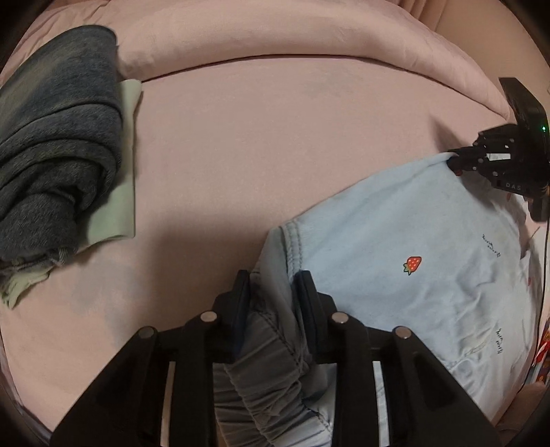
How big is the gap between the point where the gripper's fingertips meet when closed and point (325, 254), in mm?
37

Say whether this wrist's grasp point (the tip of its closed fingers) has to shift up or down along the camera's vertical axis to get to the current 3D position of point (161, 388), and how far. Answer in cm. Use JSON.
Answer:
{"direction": "down", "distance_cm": 2.7}

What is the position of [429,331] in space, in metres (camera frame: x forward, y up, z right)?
(0.112, -0.077, 0.115)

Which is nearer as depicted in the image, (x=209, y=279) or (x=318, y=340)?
(x=318, y=340)

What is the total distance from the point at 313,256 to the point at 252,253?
0.04 m

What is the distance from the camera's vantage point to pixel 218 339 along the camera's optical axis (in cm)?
7.6

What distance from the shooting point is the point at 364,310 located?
4.64 inches

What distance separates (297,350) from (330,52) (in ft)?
1.01

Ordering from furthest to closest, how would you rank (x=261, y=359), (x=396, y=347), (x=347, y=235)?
(x=347, y=235) > (x=261, y=359) > (x=396, y=347)

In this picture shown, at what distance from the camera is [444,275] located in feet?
0.44

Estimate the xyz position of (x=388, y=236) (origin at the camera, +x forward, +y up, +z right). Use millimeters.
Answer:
(140, -6, 84)

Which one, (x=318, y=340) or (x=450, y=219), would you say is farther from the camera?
(x=450, y=219)

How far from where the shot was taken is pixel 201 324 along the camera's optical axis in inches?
3.01

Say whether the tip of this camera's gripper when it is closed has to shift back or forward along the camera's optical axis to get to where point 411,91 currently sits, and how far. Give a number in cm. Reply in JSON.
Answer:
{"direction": "forward", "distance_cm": 5.8}

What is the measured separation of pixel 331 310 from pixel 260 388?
6.2cm

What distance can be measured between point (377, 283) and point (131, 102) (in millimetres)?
248

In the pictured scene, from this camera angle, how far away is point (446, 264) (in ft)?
0.45

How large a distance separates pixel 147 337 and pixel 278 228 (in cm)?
9.5

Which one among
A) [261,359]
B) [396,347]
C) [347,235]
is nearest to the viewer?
[396,347]

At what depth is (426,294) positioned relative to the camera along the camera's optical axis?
0.13m

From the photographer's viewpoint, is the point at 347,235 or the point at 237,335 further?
the point at 347,235

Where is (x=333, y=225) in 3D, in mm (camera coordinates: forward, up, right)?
(136, 1, 39)

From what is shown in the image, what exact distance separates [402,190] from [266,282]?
129 millimetres

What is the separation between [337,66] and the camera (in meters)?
0.18

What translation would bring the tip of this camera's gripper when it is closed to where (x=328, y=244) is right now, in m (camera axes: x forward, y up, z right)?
(0.004, 0.024, 0.035)

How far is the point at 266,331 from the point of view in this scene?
0.344 feet

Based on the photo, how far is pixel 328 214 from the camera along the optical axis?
135mm
